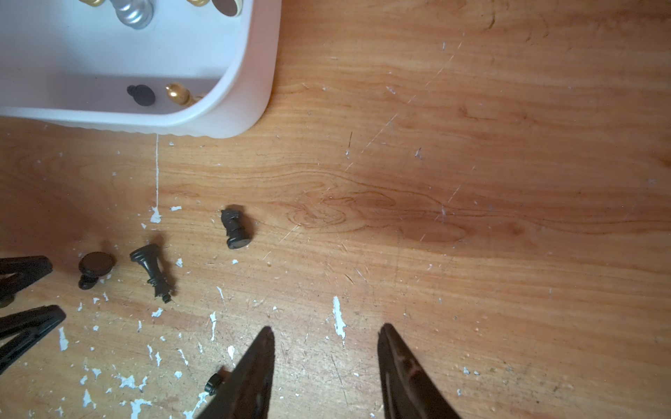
For the fingers to line up with the small black pawn located at <96, 264>, the hand should shift 196 millimetres to the left.
Moving straight along its axis, the tool tip reaches the level of the small black pawn located at <96, 264> after 92 millimetres.
